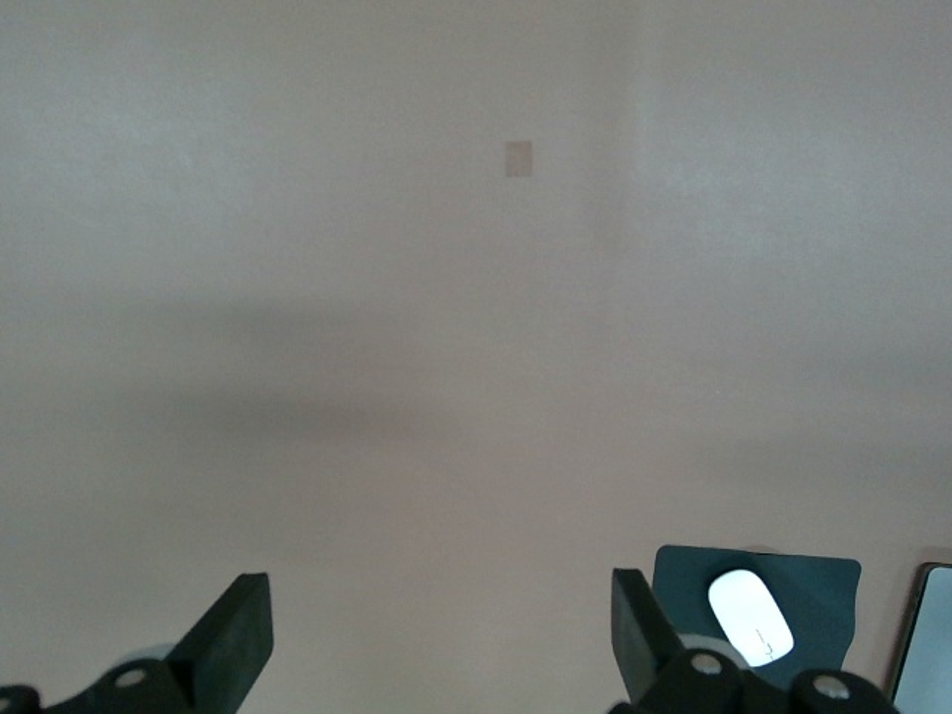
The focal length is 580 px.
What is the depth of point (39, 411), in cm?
56.4
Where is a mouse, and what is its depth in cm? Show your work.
Location: (748, 618)
Edge pixels: (725, 572), (773, 660)
Apparent size = √((773 − 725)² + (660 − 572)²) = 100 px
True size ≈ 9.7 cm
Distance from the camera = focal length × true size ÷ apparent size = 580 × 9.7 ÷ 100 = 56.3 cm
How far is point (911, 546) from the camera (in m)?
0.567
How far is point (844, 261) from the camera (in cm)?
51.1
